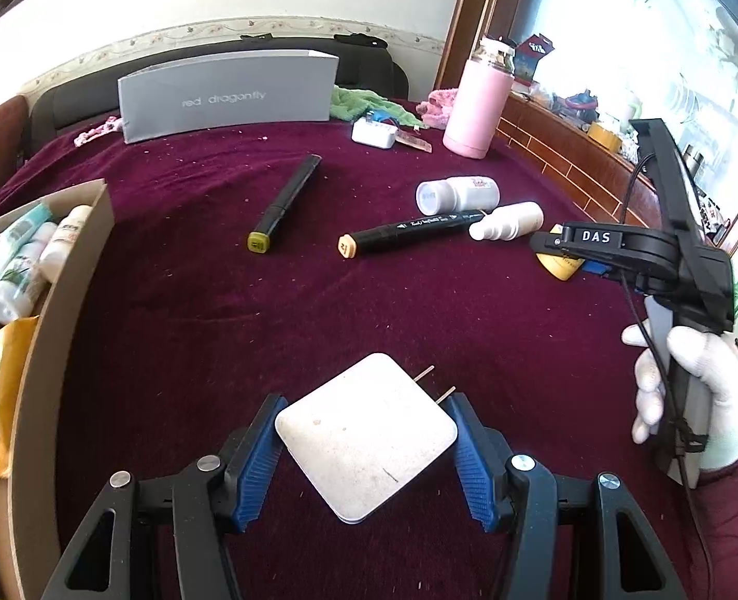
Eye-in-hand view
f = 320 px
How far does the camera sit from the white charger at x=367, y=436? Roughly 9.1 centimeters from the viewpoint.
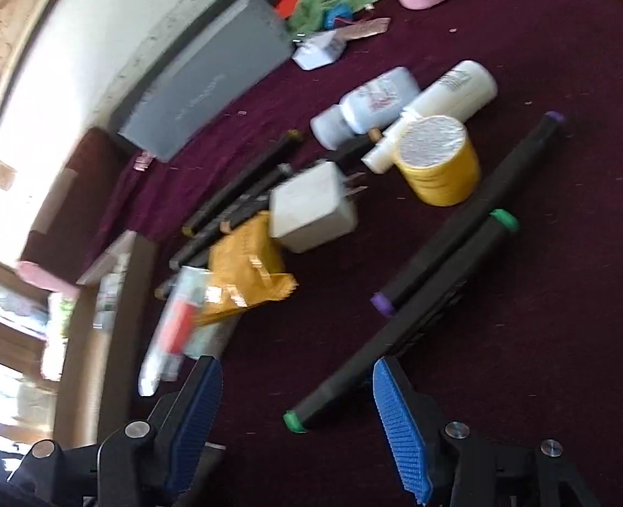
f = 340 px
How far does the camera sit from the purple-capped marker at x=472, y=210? Roughly 13.9 centimeters from the viewpoint.
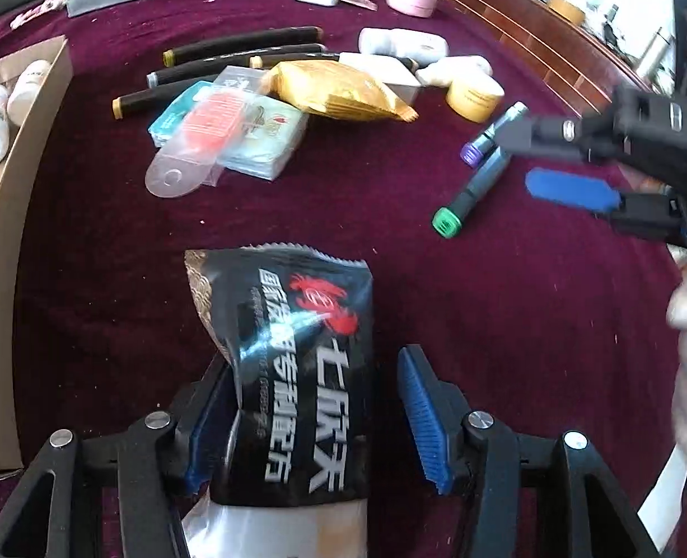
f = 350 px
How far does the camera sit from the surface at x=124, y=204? Roughly 14.0 centimeters from the viewpoint.
